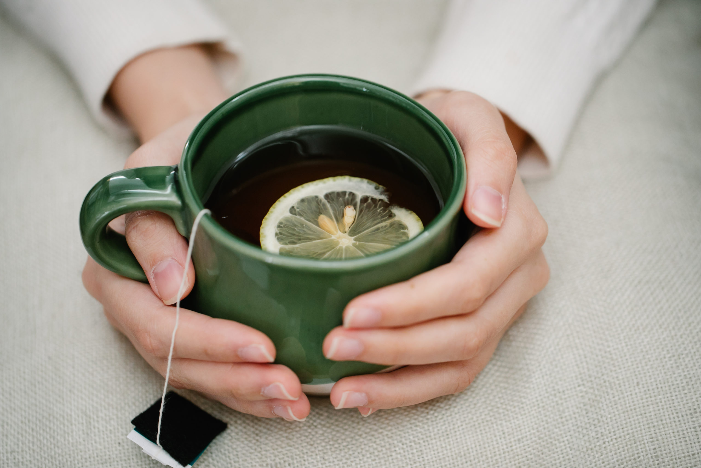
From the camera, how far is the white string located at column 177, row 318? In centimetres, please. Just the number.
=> 22.9
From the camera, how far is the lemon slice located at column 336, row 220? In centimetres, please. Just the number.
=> 25.5
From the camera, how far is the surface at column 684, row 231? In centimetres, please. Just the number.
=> 31.2
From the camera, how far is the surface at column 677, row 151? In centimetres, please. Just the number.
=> 34.5
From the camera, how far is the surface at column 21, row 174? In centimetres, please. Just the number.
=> 33.9
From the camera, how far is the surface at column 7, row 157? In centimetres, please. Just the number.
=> 34.3
